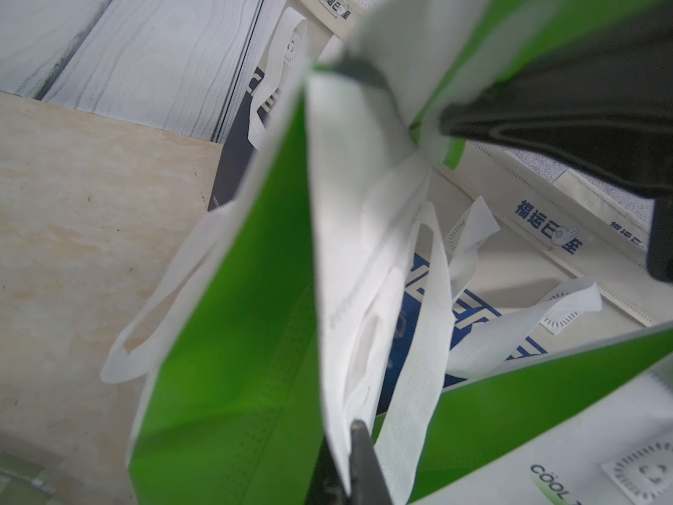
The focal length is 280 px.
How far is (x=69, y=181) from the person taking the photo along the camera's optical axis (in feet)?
1.021

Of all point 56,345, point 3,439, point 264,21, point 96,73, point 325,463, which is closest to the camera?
point 325,463

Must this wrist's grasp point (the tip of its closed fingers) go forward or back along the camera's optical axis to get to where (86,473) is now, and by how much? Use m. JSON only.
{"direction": "forward", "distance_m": 0.085}

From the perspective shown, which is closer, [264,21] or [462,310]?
[462,310]

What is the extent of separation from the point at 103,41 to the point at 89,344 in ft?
1.201

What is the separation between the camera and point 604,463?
0.342 ft

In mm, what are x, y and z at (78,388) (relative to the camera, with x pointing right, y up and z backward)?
(-188, -93, -203)

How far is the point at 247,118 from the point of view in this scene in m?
0.285

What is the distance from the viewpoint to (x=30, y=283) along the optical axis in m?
0.233

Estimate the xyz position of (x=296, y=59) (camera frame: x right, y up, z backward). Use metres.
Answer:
(-0.033, 0.152, -0.248)

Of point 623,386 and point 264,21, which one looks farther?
point 264,21

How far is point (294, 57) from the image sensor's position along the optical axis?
25.0cm

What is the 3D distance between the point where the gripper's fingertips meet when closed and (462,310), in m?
0.165

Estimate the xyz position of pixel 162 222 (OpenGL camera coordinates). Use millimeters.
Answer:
(-202, 31, -333)

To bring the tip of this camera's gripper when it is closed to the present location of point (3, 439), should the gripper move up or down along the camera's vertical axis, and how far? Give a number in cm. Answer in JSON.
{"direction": "down", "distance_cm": 5.3}

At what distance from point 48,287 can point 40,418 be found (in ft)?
0.332

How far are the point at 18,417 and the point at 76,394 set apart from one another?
0.028 m

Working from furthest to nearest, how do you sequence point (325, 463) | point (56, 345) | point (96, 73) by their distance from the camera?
point (96, 73) > point (56, 345) > point (325, 463)

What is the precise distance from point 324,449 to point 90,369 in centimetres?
23.4

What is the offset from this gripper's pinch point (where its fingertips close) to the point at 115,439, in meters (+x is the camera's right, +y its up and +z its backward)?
(-0.157, -0.068, -0.102)

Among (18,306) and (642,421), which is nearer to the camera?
(642,421)

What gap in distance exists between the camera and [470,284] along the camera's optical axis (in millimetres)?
215

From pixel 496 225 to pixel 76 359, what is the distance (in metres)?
0.320

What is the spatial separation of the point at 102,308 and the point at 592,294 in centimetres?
37.3

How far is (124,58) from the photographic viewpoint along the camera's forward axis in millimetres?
395

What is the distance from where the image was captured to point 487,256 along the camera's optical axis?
0.205 meters

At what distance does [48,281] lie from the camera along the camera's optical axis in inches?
9.43
